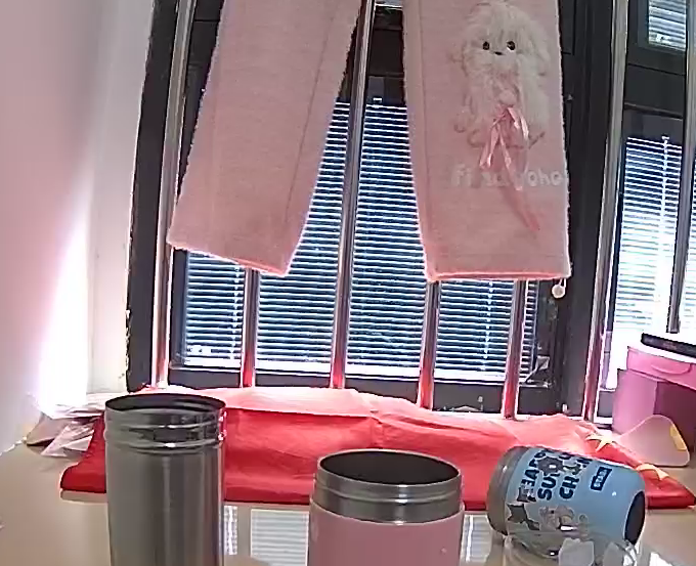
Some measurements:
- Tell me how far into the scene point x=329, y=107 sits, measured from the camera. I need it in cm.
= 102.2
- Which is the more faraway one, point x=257, y=314 or point x=267, y=126?
= point x=257, y=314
- If I drew a straight line from point x=454, y=488 to point x=407, y=107, how long would it be (cm)?
= 76.1
- Looking at this photo, is point x=30, y=372 farther from the camera than point x=651, y=291? Reply YES or NO.
= NO
